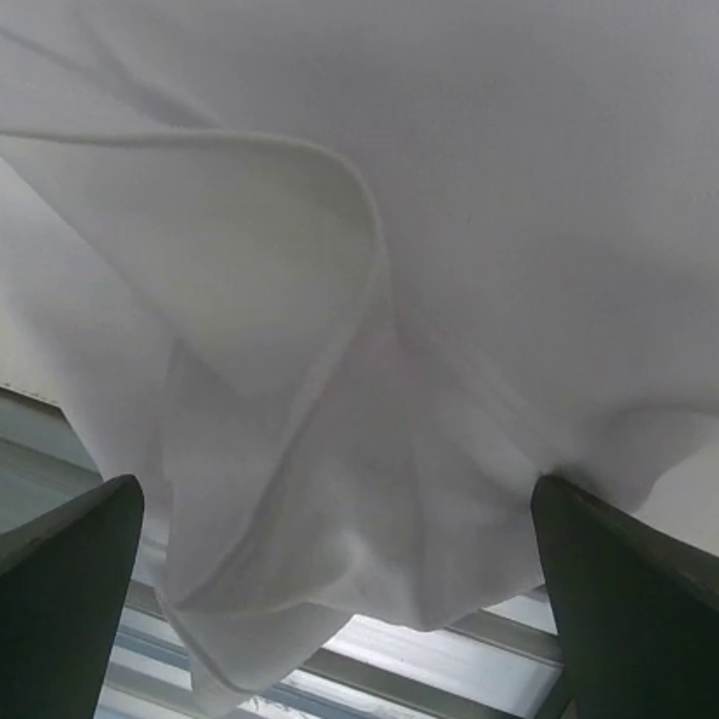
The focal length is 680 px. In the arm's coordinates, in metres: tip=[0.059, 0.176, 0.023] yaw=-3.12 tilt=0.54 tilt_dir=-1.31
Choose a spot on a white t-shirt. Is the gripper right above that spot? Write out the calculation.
White t-shirt: pixel (355, 322)
Going straight down, the gripper lands at: (338, 479)
Gap right in the image ≈ 0.003 m
Gap up in the image ≈ 0.037 m
Image right, in the arm's axes = (cos(yaw), sin(yaw)) = (cos(-3.12), sin(-3.12)) = (-1.000, -0.022)
Image up, in the arm's axes = (-sin(yaw), cos(yaw)) = (0.022, -1.000)
Move = gap right × image right + gap up × image up = 0.003 × (-1.000, -0.022) + 0.037 × (0.022, -1.000) = (-0.002, -0.037) m
New position = tip + move = (0.059, 0.176) + (-0.002, -0.037) = (0.057, 0.139) m
Distance to move = √((-0.002)² + (-0.037)²) = 0.037 m
Lined up (within 0.02 m)? 0.037 ≥ 0.02, so no
